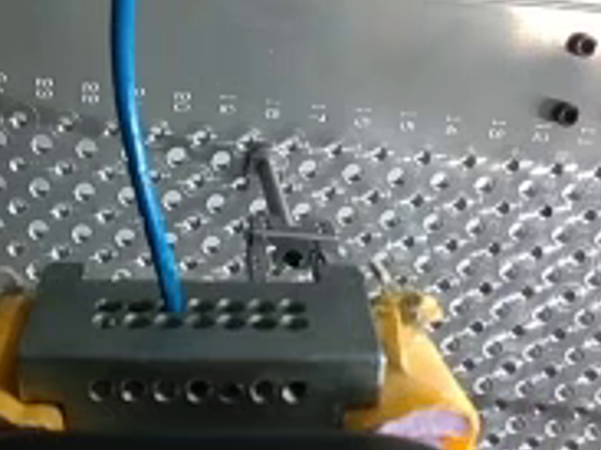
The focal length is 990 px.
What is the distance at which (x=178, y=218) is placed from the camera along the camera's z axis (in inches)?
18.60

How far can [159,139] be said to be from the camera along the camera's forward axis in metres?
0.459

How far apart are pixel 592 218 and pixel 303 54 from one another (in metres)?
0.163

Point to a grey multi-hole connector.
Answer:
(195, 313)

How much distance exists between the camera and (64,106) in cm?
44.9

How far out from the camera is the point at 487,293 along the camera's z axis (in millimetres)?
503

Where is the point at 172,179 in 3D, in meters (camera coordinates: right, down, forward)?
(-0.061, -0.022, 0.466)

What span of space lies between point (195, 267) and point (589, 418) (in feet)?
0.732

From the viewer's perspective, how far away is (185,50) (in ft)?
1.468

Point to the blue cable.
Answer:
(126, 77)

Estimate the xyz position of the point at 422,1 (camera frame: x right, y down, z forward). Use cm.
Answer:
(5.3, -9.8, 45.2)

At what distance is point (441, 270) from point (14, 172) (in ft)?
0.697

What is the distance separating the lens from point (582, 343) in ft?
1.694

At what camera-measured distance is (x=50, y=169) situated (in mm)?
458

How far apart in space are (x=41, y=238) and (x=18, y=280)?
0.078ft

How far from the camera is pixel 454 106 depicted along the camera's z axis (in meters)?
0.469
